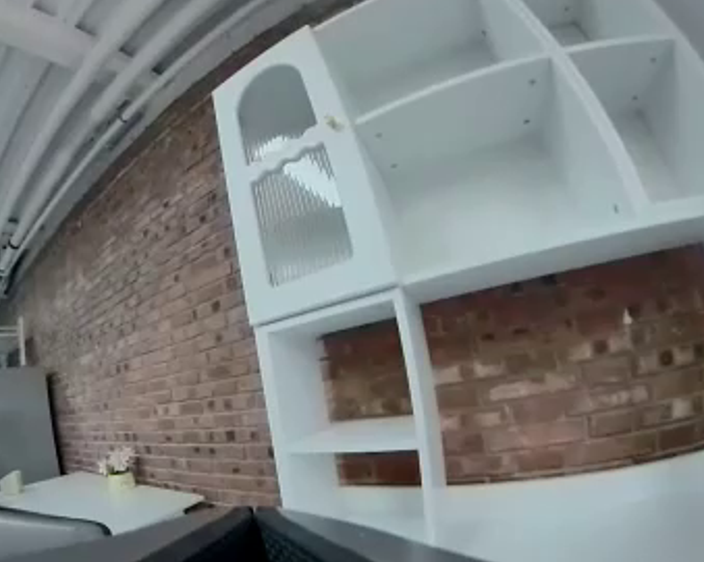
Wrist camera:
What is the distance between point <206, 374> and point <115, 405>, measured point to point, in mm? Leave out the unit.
705
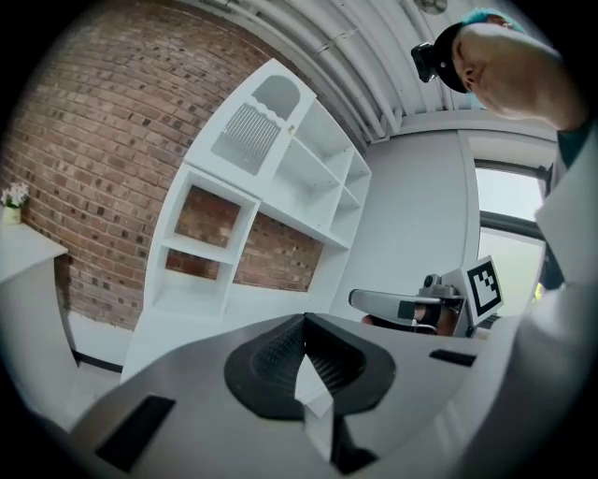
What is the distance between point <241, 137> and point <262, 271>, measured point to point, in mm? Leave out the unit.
756
